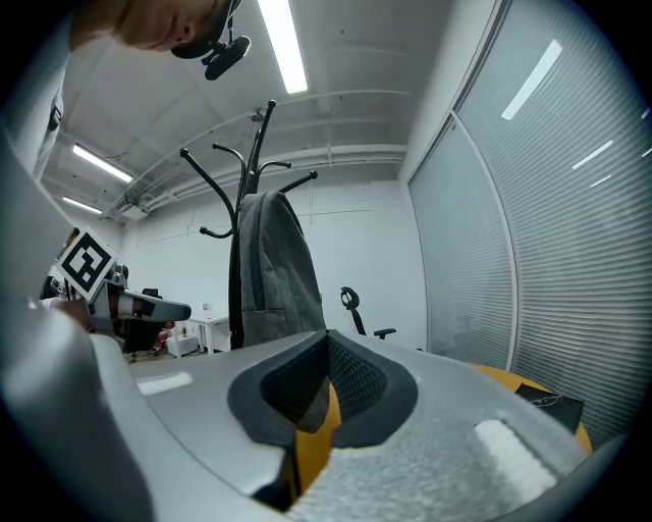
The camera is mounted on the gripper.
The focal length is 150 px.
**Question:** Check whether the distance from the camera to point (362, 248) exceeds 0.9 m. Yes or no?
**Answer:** yes

